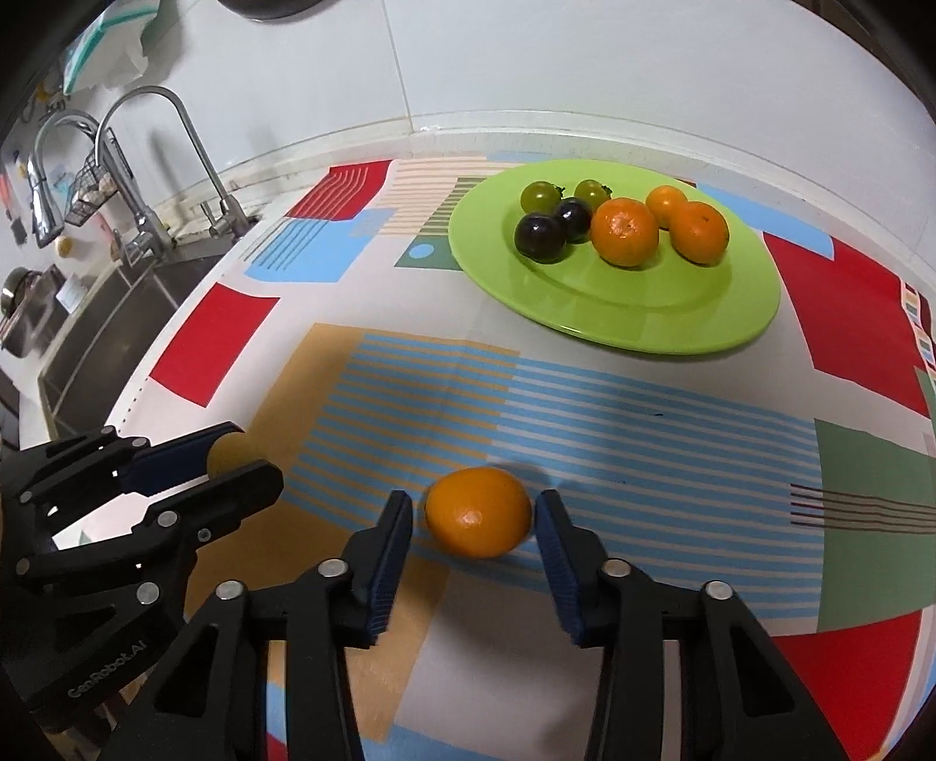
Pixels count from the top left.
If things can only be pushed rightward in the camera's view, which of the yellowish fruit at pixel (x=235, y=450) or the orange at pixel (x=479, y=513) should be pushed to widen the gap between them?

the orange

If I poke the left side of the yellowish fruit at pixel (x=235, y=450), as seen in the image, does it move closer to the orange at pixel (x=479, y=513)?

yes

